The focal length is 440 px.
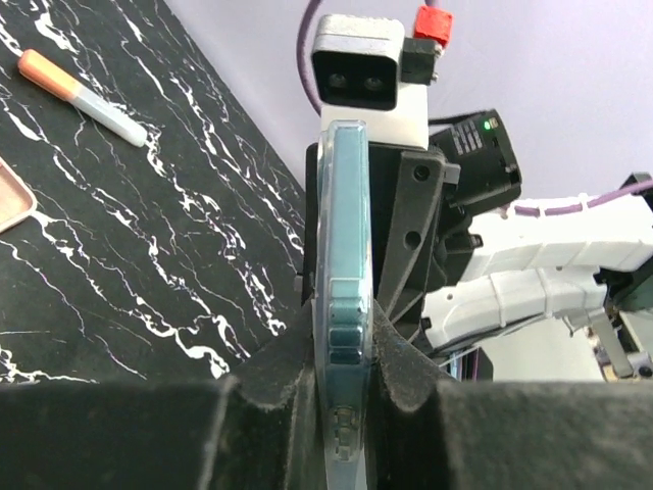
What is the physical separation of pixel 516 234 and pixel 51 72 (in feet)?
1.39

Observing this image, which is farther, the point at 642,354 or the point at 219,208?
the point at 642,354

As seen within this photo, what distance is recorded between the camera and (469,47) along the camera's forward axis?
24.33 inches

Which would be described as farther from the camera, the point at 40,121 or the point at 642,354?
the point at 642,354

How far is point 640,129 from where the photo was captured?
0.61 meters

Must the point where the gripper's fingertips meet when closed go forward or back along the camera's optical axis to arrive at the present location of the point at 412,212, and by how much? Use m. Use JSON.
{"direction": "forward", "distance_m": 0.062}

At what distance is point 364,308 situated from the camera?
8.6 cm

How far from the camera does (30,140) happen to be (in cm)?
36.9

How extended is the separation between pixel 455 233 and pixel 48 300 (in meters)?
0.31

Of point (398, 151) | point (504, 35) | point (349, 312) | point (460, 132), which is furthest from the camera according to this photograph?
point (504, 35)

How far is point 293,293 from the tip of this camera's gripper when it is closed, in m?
0.44

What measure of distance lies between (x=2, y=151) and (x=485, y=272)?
403 millimetres

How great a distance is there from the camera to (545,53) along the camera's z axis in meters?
0.60

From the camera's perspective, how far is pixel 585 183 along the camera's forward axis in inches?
26.56

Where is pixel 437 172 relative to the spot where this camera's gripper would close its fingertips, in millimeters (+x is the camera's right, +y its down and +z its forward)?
(48, -55, 63)

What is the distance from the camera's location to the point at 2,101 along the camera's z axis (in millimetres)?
364

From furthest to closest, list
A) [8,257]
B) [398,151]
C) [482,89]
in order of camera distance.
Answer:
[482,89]
[8,257]
[398,151]

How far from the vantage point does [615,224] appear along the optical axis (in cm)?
37.5

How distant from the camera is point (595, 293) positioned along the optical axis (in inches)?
17.10

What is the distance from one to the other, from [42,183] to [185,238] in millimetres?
138

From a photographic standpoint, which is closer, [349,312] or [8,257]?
[349,312]

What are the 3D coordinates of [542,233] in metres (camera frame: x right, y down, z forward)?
(0.186, -0.010, 0.369)

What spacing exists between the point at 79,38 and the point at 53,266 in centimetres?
26.5

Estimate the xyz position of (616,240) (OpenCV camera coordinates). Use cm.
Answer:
(25.4, -0.4, 36.9)

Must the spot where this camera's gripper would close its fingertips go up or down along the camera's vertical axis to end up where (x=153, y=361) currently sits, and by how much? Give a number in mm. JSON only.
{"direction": "down", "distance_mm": 78}

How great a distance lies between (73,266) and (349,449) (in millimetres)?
326

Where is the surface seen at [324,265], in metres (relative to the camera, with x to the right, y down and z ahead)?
(0.000, 0.004, 0.090)
